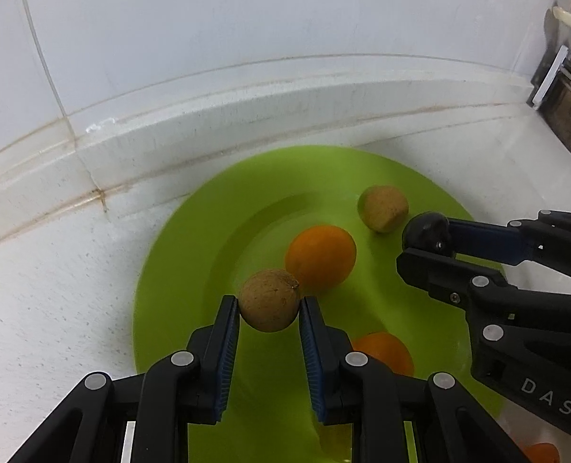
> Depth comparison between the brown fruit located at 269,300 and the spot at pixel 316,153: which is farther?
Probably the spot at pixel 316,153.
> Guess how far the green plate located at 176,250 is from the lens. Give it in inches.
About 5.6 in from the camera.
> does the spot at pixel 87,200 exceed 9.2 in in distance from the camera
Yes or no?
no
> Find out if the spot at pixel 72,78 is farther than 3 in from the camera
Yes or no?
yes
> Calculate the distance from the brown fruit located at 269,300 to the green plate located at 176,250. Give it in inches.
Estimated: 2.5 in.
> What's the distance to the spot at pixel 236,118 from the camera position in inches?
Roughly 7.4 in.
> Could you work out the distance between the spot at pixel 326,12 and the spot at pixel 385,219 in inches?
Approximately 5.8 in.
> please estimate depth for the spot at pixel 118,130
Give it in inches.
The camera is 6.1 in from the spot at pixel 118,130.
